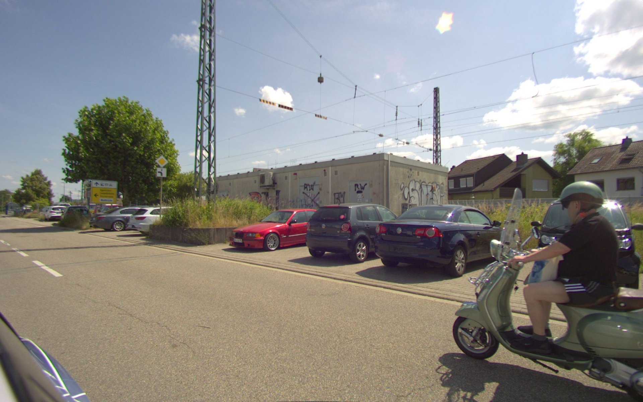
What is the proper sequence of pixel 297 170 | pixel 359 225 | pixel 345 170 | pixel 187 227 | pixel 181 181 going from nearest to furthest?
pixel 359 225, pixel 187 227, pixel 345 170, pixel 297 170, pixel 181 181

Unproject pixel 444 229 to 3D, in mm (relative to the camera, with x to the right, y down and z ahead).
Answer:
(2429, 547, 6350)

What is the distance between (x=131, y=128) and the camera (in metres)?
22.7

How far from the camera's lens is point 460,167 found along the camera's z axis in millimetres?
43632

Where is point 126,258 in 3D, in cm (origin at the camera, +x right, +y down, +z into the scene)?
(-561, 168, 988)

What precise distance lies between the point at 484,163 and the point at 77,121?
40.0m

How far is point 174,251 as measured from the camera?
1132 centimetres

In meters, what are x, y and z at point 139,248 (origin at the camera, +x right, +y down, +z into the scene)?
(-6.67, 1.76, 12.59)

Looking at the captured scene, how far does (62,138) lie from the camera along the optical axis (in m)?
22.6

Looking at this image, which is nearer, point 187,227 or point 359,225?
point 359,225

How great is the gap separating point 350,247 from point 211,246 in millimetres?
6049

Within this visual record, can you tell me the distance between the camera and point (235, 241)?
10624 millimetres

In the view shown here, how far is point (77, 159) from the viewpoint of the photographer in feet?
72.2

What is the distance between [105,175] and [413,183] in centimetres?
1997

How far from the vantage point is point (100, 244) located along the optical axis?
542 inches

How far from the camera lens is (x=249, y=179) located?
69.0 ft

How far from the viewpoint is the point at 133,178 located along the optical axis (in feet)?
86.4

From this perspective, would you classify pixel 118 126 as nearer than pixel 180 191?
Yes

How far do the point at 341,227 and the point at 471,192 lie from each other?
33503mm

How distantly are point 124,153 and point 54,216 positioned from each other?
1644cm

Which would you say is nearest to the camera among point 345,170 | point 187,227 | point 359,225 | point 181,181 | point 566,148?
point 359,225

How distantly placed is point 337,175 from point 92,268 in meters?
10.3

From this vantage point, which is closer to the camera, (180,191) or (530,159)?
(180,191)
